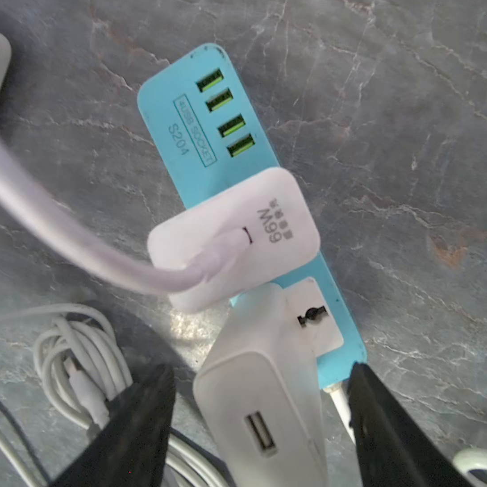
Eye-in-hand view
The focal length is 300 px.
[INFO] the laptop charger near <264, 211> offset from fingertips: Right by 0.2 centimetres, up by 4.2 centimetres and forward by 3.1 centimetres
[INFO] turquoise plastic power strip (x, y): <180, 138>
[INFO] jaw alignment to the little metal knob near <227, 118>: Not found
